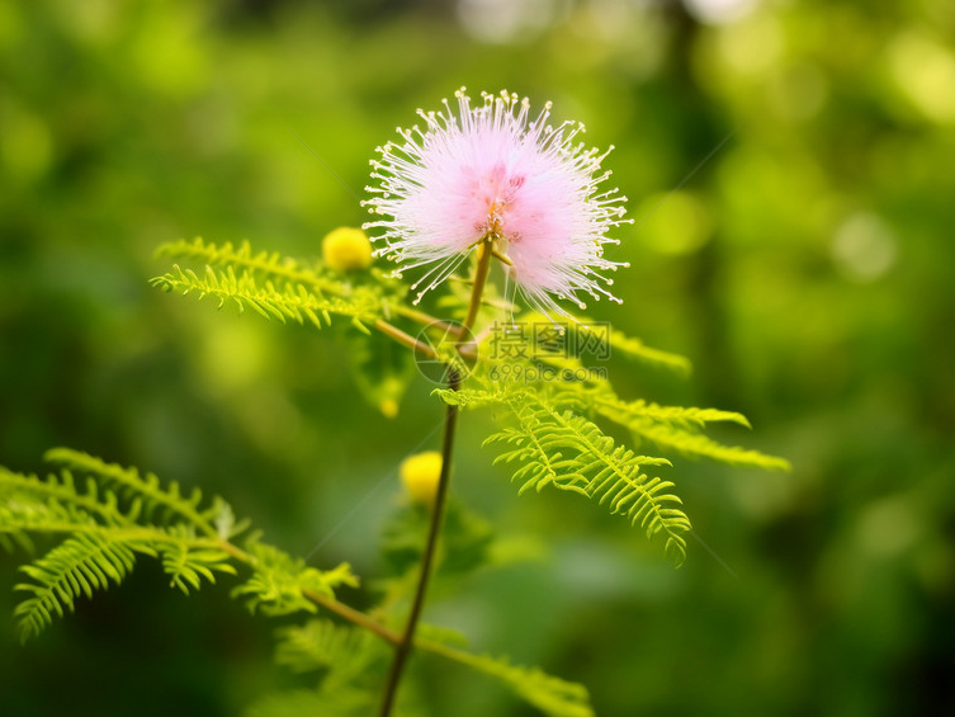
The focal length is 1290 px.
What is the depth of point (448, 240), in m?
0.132
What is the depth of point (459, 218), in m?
0.132
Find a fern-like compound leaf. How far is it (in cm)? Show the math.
Position in the image: (590, 467)
Edge pixels: (511, 406), (689, 528)
Apparent span = sqrt((689 - 511)^2 + (528 - 406)^2) = 216 px
Physical span: about 1.9 cm
Depth = focal length * physical span / apparent span = 1290 * 1.9 / 216 = 11.3 cm
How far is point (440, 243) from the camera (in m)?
0.133
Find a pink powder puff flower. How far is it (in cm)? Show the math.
Position in the image: (496, 198)
Edge pixels: (372, 163), (628, 221)
Apparent span = sqrt((628 - 372)^2 + (221 - 163)^2) = 262 px
Physical span: about 2.7 cm
Depth = focal length * physical span / apparent span = 1290 * 2.7 / 262 = 13.3 cm
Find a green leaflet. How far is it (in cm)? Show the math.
Position in the image: (269, 296)
Edge pixels: (152, 278), (376, 316)
Apparent span = sqrt((376 - 152)^2 + (316 - 278)^2) = 227 px
Physical span: about 2.1 cm
Depth = focal length * physical span / apparent span = 1290 * 2.1 / 227 = 11.9 cm
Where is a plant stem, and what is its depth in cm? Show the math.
Position in the image: (440, 493)
Edge pixels: (387, 713), (486, 241)
Apparent span = sqrt((486 - 387)^2 + (713 - 241)^2) = 482 px
Physical span: about 5.1 cm
Depth = focal length * physical span / apparent span = 1290 * 5.1 / 482 = 13.6 cm
